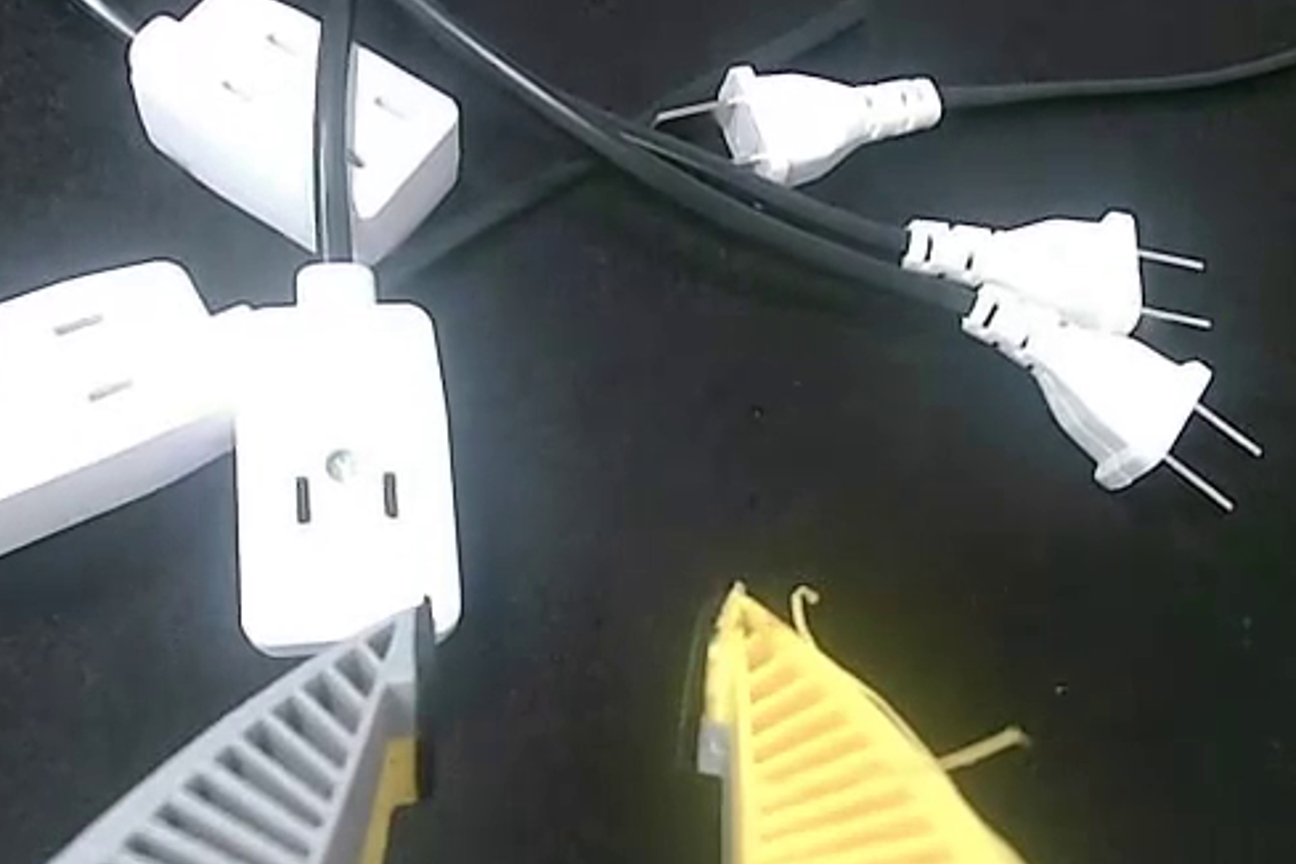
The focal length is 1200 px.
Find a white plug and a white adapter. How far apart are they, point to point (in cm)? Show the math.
White plug: at (348, 512), depth ≈ 16.3 cm
White adapter: at (17, 420), depth ≈ 16.7 cm
Gap across the image ≈ 4.8 cm
Depth gap = 16.7 - 16.3 = 0.4 cm
Distance = sqrt(gap across the image^2 + depth gap^2) = sqrt(4.8^2 + 0.4^2) = 4.8 cm
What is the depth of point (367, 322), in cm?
17.4
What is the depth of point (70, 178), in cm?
20.7
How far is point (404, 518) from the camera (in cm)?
16.4
